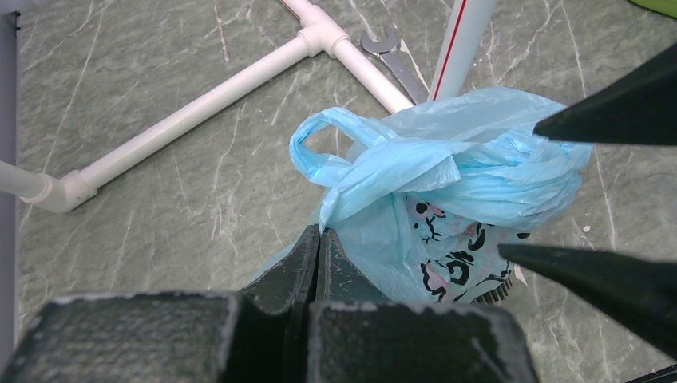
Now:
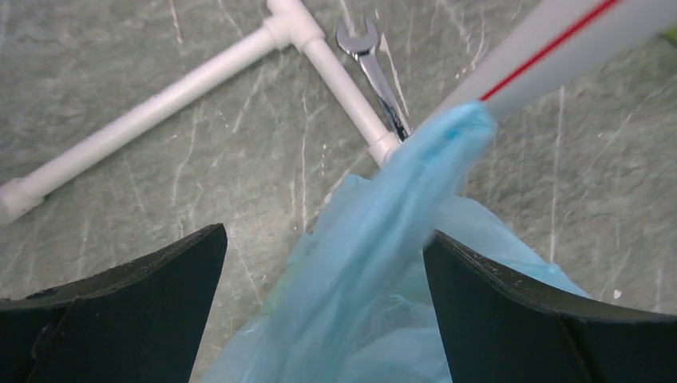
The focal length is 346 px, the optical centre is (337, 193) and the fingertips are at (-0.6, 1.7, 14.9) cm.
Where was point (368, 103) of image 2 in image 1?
[394, 86]
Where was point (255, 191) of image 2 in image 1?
[291, 173]
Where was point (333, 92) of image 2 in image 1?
[361, 82]
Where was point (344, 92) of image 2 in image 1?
[372, 81]
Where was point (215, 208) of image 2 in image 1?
[253, 192]
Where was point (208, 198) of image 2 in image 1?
[247, 183]
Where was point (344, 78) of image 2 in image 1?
[371, 70]
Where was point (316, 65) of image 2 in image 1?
[345, 62]
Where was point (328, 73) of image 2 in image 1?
[356, 68]
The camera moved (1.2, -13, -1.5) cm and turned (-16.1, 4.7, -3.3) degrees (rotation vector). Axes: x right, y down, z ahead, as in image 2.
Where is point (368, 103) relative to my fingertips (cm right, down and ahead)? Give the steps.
Match in image 1: (394, 86)
Lens distortion: small
Without the rotation = (394, 86) rotated by (16.1, -4.7, 3.3) degrees = (381, -29)
Parallax in y = -29 - 103 = -132 px
Pixels from centre = -29 - 193 = -222 px
Depth = (focal length · move down - pixels from centre · move ahead) / parallax = (346 · (-13) - (-222) · (-1.5)) / (-132) = (-4498 - 333) / (-132) = -4831 / (-132) = 36.6 cm
Right of the camera = (x - centre x) · depth / focal length = (368 - 337) · 36.6 / 346 = 3.3 cm
Down from the camera = (y - centre y) · depth / focal length = (103 - 193) · 36.6 / 346 = -9.5 cm
From the fingertips = (right, down, depth) - fingertips = (3.3, -9.5, 36.6) - (-0.6, 1.7, 14.9) = (3.9, -11.2, 21.7) cm
Is that point where the fingertips would close? no
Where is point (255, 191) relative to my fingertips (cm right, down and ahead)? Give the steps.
Match in image 1: (291, 173)
Lens distortion: small
Without the rotation = (291, 173) rotated by (16.1, -4.7, 3.3) degrees = (262, 66)
Parallax in y = 66 - 191 = -125 px
Pixels from centre = 66 - 193 = -127 px
Depth = (focal length · move down - pixels from centre · move ahead) / parallax = (346 · (-13) - (-127) · (-1.5)) / (-125) = (-4498 - 190.5) / (-125) = -4688.5 / (-125) = 37.5 cm
Right of the camera = (x - centre x) · depth / focal length = (255 - 337) · 37.5 / 346 = -8.9 cm
Down from the camera = (y - centre y) · depth / focal length = (191 - 193) · 37.5 / 346 = -0.2 cm
From the fingertips = (right, down, depth) - fingertips = (-8.9, -0.2, 37.5) - (-0.6, 1.7, 14.9) = (-8.3, -1.9, 22.6) cm
Is that point where the fingertips would close? no
